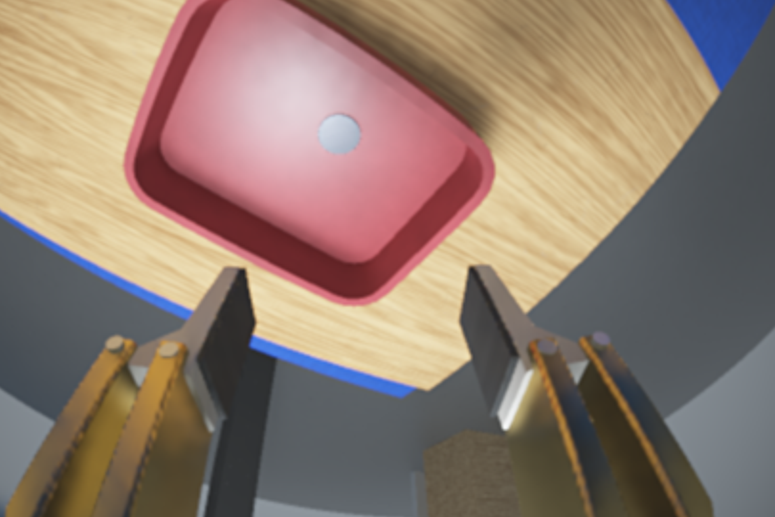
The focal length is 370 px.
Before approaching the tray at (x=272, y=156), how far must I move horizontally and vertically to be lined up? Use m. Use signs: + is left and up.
[0.049, 0.016]
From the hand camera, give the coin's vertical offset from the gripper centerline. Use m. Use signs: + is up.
0.029
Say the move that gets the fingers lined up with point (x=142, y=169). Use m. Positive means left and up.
[0.122, 0.019]
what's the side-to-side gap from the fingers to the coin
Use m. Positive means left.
0.009
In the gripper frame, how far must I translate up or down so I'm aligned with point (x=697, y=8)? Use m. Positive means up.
0.141
